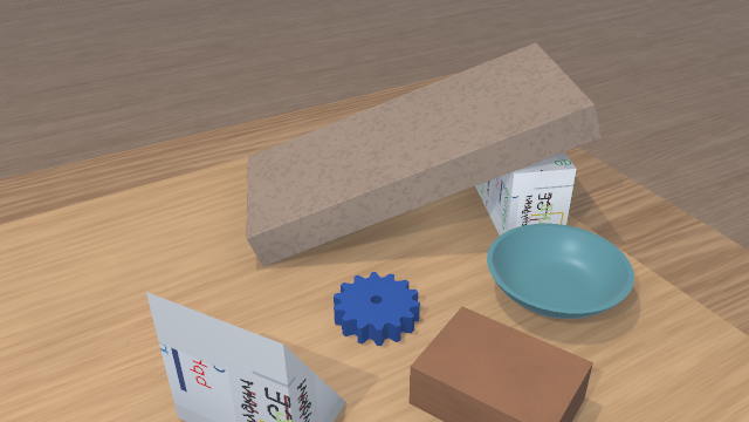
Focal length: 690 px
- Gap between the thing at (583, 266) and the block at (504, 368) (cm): 2.7 cm
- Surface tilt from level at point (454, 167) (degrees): 90°
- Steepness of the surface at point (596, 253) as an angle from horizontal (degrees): 53°
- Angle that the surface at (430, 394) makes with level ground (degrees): 90°
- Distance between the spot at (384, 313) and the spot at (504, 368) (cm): 7.9 cm
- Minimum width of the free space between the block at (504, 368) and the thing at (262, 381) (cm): 3.1 cm
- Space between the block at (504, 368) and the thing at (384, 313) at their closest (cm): 2.5 cm
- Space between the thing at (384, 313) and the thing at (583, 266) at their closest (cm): 4.3 cm
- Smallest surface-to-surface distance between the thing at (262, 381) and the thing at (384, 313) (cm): 3.9 cm
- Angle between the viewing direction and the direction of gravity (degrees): 56°
